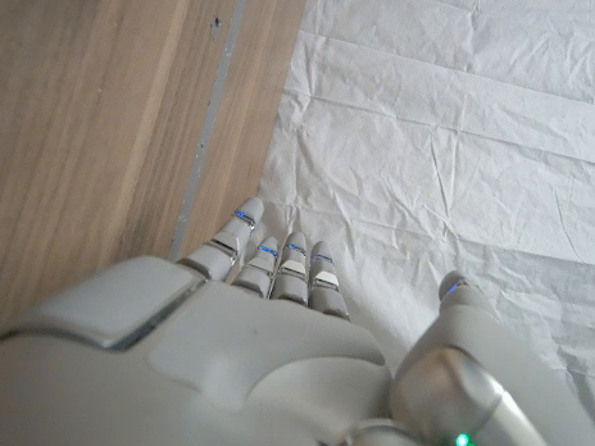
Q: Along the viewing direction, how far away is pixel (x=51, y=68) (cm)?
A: 12.4 centimeters
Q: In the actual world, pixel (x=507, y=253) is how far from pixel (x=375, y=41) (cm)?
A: 45.8 centimeters
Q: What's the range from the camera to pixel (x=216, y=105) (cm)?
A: 27.5 centimeters
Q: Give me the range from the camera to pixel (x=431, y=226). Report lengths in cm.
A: 50.4 centimeters
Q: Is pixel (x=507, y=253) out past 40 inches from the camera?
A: nope
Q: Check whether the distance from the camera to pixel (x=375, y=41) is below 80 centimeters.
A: yep
